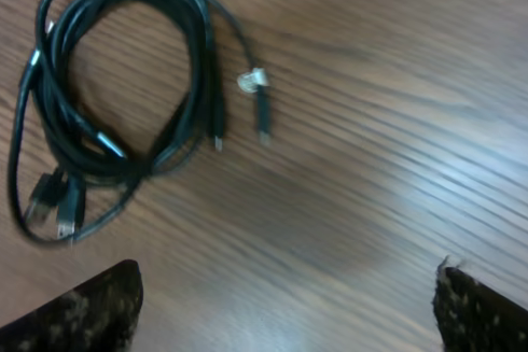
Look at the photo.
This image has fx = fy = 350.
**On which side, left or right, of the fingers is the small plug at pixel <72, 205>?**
Should be left.

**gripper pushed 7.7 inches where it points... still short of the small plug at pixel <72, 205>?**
no

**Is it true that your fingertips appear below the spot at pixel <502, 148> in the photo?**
Yes.

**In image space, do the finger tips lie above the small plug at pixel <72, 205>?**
No.

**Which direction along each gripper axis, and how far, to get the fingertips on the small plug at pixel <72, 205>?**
The gripper should go 5.6 inches to the left, 2.1 inches down and 4.7 inches forward.

